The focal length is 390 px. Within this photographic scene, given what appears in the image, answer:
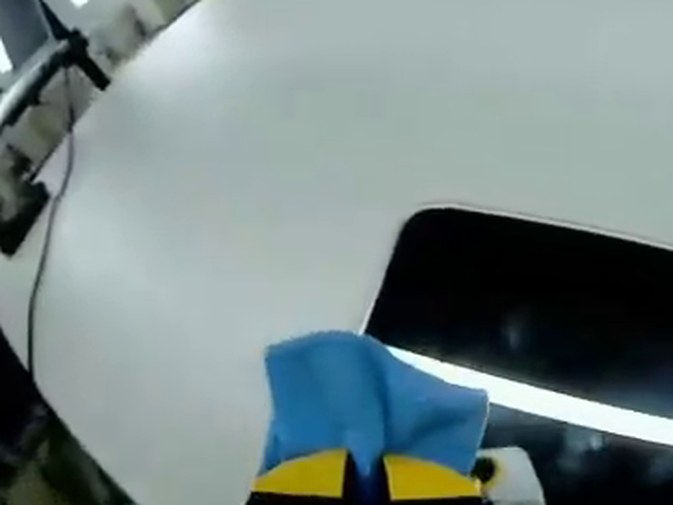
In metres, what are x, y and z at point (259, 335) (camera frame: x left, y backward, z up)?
(0.035, -0.173, -0.037)

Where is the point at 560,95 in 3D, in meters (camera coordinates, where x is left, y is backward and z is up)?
(-0.130, -0.190, 0.095)

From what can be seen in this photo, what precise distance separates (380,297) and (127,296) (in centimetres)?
16.4

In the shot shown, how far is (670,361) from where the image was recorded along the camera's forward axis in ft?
0.331

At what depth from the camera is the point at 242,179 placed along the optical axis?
238 millimetres

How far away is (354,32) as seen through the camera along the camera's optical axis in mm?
304

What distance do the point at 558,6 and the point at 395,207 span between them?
0.257 meters

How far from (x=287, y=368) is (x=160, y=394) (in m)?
0.092

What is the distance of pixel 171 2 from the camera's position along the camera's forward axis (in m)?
3.580

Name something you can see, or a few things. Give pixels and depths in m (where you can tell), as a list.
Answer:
- blue cleaning cloth (363, 403): 0.110 m
- mirror (605, 437)
- white table (289, 140): 0.243 m

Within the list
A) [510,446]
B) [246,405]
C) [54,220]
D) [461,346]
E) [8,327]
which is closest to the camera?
[510,446]

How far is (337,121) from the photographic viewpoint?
237 mm

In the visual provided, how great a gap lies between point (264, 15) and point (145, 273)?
0.359m

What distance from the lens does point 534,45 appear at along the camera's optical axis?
22.3 centimetres

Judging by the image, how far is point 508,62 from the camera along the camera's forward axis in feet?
0.722

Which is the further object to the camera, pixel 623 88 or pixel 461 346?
pixel 623 88

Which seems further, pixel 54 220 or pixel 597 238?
pixel 54 220

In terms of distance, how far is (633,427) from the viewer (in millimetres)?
96
